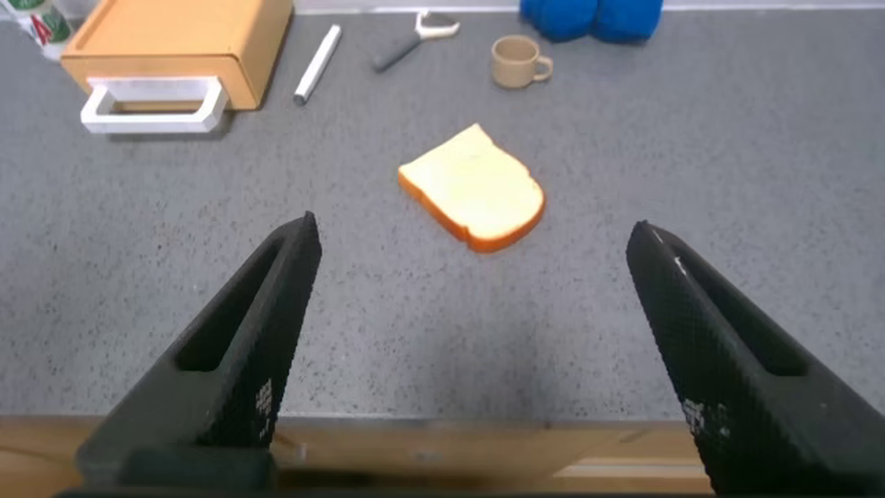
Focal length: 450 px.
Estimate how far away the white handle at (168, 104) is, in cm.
48.8
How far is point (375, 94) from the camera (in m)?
0.55
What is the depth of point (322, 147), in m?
0.50
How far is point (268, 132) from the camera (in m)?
0.52
